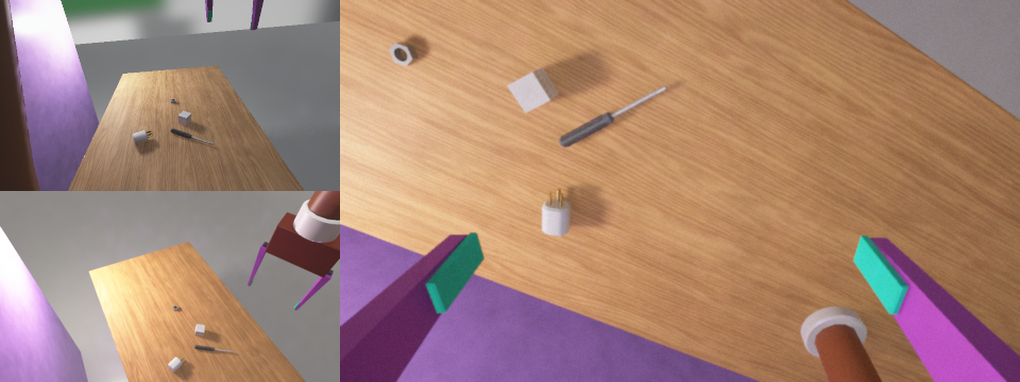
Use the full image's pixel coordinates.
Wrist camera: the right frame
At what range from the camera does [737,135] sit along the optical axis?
0.41 m

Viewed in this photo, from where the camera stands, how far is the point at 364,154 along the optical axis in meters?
0.42

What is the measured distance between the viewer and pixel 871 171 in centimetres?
43.4

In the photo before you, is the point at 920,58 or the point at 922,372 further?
the point at 922,372

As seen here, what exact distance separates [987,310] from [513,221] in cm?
67.5

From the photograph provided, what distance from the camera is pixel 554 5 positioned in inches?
13.93

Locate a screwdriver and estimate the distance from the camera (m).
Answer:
(600, 122), 0.394 m

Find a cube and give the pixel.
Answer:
(534, 90)

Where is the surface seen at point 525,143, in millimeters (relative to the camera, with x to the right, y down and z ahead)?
(-176, -54, 419)

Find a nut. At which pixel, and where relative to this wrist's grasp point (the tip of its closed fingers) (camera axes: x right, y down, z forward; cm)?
(399, 56), offset (-28.1, -15.3, 26.4)

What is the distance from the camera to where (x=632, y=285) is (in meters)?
0.52

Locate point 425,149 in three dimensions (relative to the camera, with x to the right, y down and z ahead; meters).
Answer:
(-0.292, -0.048, 0.422)

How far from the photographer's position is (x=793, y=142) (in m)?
0.42

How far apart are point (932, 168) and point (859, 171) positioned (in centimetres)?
8.4

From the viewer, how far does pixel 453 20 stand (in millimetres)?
361

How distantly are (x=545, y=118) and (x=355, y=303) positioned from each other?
1.667 feet

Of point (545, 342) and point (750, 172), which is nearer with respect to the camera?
point (750, 172)

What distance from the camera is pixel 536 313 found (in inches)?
29.74

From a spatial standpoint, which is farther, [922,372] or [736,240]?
[922,372]

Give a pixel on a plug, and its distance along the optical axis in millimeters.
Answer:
(556, 215), 432 millimeters

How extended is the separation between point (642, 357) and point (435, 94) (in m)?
0.64
